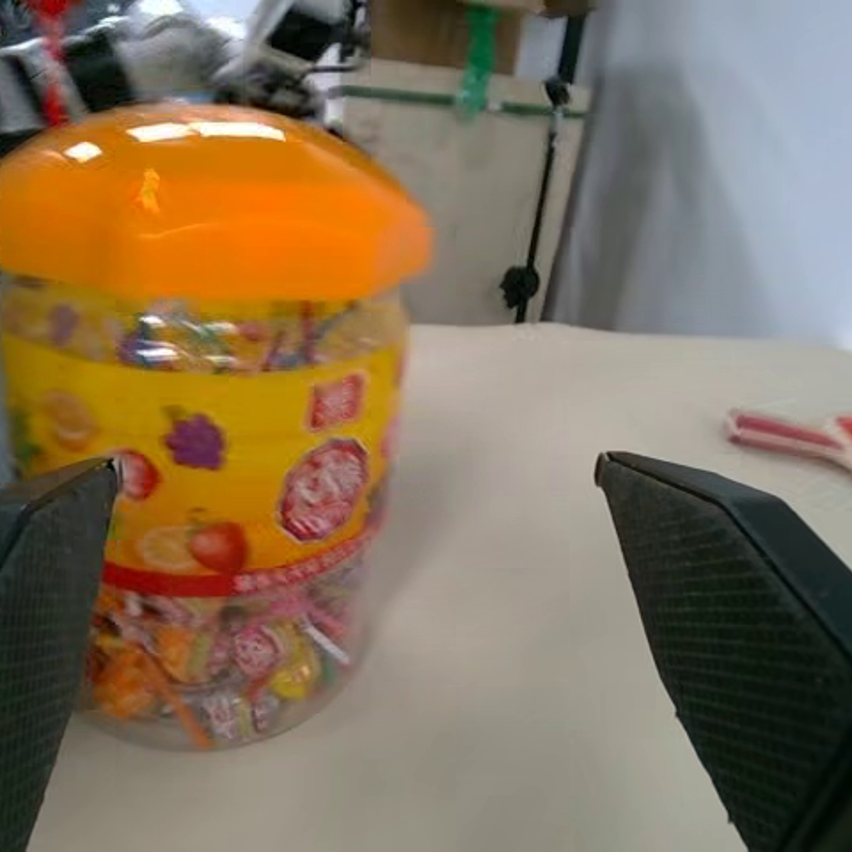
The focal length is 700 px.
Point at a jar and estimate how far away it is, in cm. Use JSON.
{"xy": [197, 258], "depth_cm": 17.3}
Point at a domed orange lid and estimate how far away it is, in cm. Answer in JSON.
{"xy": [167, 199], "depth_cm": 17.5}
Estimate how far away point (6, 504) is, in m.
0.074
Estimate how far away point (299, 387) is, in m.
0.194
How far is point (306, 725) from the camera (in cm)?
27.2
